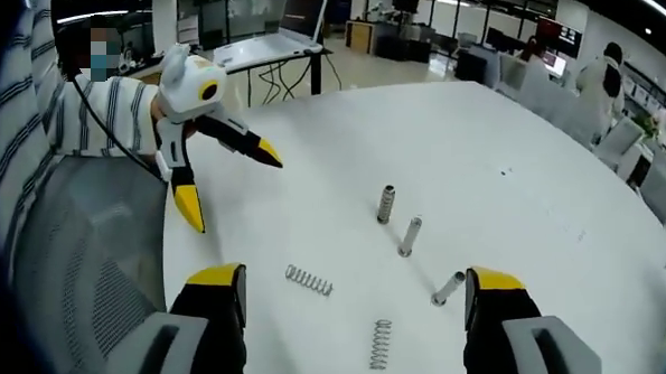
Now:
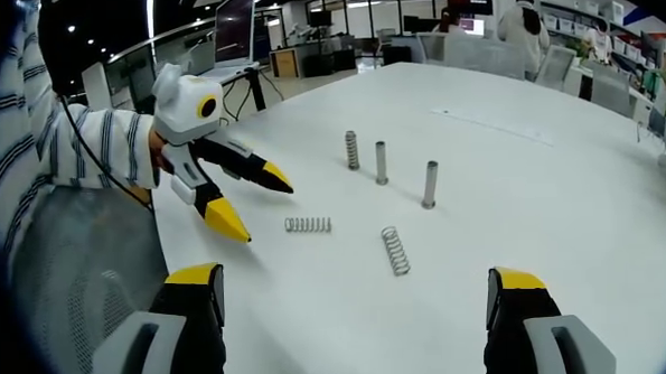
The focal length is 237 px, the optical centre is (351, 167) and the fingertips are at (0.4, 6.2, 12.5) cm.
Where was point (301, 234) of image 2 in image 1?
[298, 285]
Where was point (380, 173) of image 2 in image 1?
[406, 241]
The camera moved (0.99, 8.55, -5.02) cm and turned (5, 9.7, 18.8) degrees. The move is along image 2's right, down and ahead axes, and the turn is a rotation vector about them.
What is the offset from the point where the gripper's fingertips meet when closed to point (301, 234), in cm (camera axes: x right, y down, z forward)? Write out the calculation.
Match in image 1: (298, 285)
Lens distortion: too large to triangulate
Depth: about 25.3 cm
Right of the camera: about -5.5 cm
Down from the camera: about 7.5 cm
From the fingertips = (right, down, depth) - fingertips = (-5.5, 7.5, 25.3) - (0.4, 6.2, 12.5) = (-5.9, 1.3, 12.8) cm
Between the fingers? no
